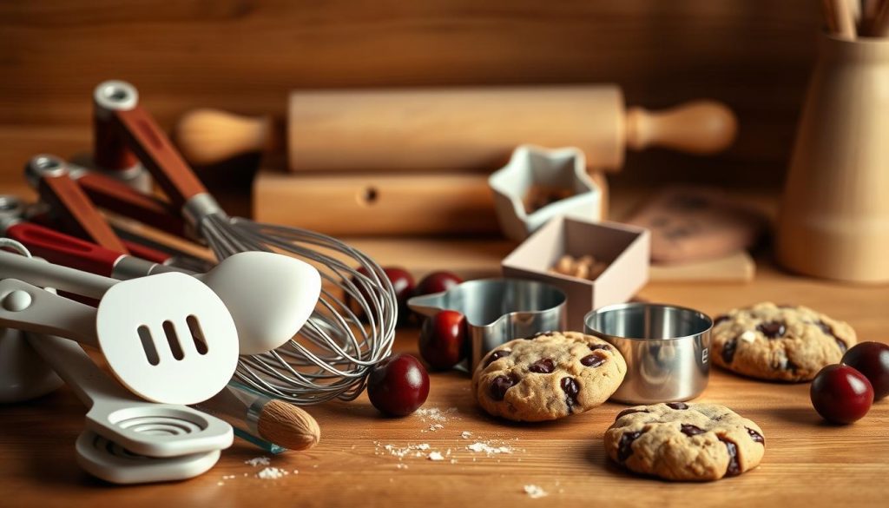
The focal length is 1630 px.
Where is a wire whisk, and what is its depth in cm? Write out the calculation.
Pixel: (337, 262)
Endpoints: (100, 86), (366, 374)
Span in pixels = sqrt((366 - 100)**2 + (374 - 86)**2) = 392 px
Real span ~ 22.8 cm
Depth = focal length * real span / span in pixels = 1630 * 22.8 / 392 = 94.8 cm
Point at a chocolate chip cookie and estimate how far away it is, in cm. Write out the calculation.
Pixel: (684, 441)
Endpoints: (604, 438), (765, 445)
Span in pixels = sqrt((765 - 604)**2 + (445 - 438)**2) = 161 px
Real span ~ 8.0 cm
Depth = focal length * real span / span in pixels = 1630 * 8.0 / 161 = 81.0 cm
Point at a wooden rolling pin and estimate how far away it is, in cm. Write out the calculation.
Pixel: (456, 129)
Endpoints: (176, 134), (736, 124)
Span in pixels = sqrt((736 - 176)**2 + (134 - 124)**2) = 560 px
Real span ~ 38.7 cm
Depth = focal length * real span / span in pixels = 1630 * 38.7 / 560 = 112.6 cm
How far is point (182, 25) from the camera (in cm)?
119.2
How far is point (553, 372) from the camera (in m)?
0.863
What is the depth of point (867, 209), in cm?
104.0
